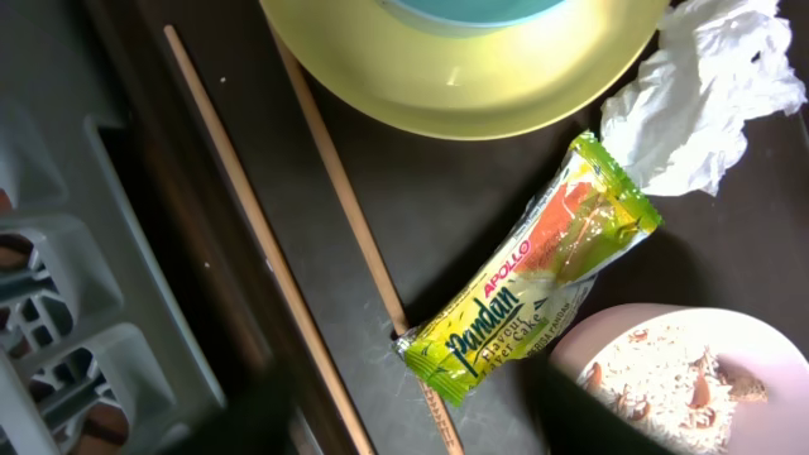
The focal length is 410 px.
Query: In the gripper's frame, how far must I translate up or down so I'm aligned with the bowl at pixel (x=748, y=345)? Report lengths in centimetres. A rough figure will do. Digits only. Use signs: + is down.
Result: 5
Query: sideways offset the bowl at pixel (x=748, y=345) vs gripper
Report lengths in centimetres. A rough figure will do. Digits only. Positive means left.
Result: -15
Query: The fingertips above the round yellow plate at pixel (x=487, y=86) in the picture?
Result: no
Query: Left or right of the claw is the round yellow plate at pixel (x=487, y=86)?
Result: right
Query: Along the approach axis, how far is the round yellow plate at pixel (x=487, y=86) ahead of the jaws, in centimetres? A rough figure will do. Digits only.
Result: 12
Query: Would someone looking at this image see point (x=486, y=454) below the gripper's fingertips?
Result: yes
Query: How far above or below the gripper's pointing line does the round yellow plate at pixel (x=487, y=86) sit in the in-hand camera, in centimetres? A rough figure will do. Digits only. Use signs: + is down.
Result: -5
